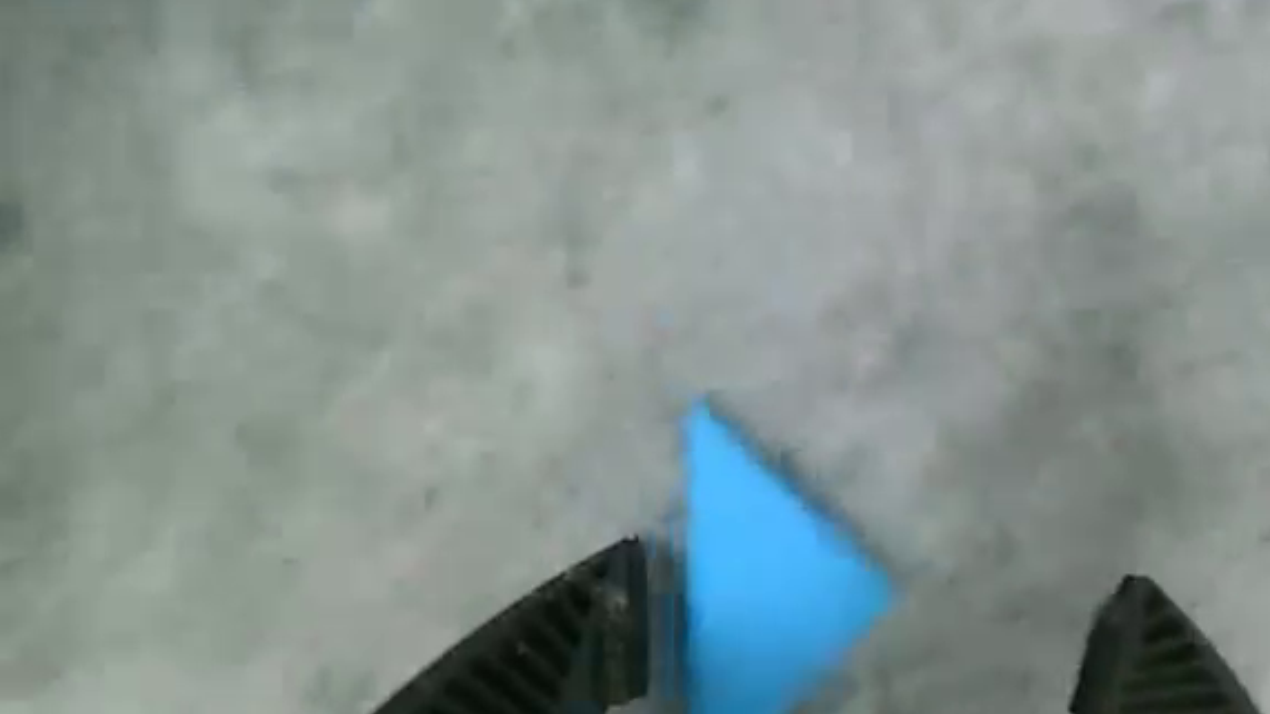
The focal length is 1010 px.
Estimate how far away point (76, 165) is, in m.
0.11
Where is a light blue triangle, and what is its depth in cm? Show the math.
Pixel: (755, 583)
Opposite edges: (683, 593), (890, 593)
Apparent size = 890 - 683 = 207 px
Actual size: about 2.6 cm
Distance = focal length * actual size / apparent size = 1010 * 2.6 / 207 = 12.7 cm
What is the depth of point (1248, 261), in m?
0.14
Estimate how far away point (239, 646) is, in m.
0.12
